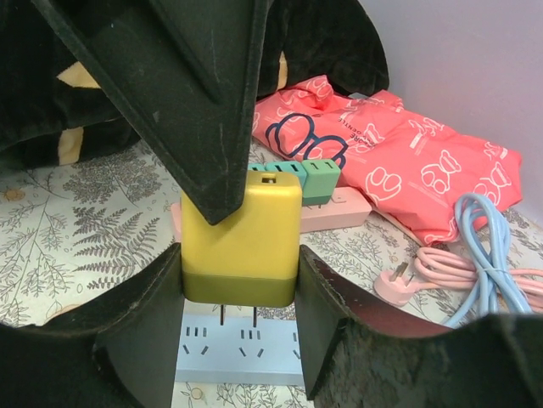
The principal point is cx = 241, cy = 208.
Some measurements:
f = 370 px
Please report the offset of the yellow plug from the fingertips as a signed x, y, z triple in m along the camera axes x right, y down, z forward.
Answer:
(0.001, -0.004, -0.027)
